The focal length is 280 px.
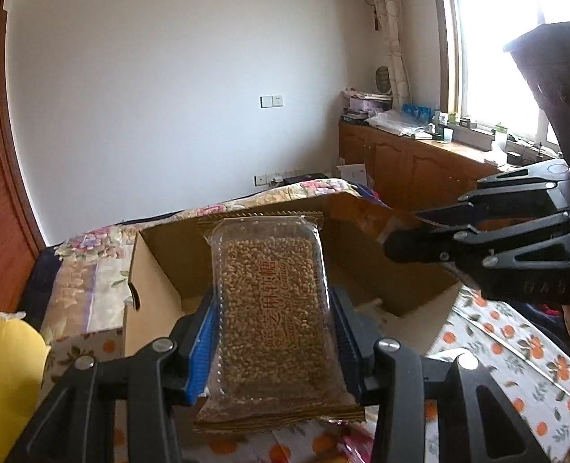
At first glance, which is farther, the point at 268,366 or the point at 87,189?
the point at 87,189

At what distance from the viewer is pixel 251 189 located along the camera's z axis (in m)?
2.099

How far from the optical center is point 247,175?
2.031 meters

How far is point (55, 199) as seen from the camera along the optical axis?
57.00 inches

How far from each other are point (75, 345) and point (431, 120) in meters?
2.076

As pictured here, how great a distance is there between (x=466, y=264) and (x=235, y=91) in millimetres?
1918

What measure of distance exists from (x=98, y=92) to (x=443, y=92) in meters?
2.319

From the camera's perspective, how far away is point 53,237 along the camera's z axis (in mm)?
1544

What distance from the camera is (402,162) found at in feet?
5.333

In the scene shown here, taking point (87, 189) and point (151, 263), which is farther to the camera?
point (87, 189)

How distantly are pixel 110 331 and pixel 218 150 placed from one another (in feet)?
5.625

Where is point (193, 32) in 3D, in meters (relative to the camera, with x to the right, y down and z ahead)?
(-0.589, -1.301, 1.377)

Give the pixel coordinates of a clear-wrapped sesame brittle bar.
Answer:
(272, 309)

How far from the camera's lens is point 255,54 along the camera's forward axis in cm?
161.9

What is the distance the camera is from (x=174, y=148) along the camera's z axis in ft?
5.615

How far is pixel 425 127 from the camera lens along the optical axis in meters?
1.535

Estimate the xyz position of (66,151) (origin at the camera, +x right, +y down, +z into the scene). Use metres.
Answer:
(-1.468, -0.528, 1.358)
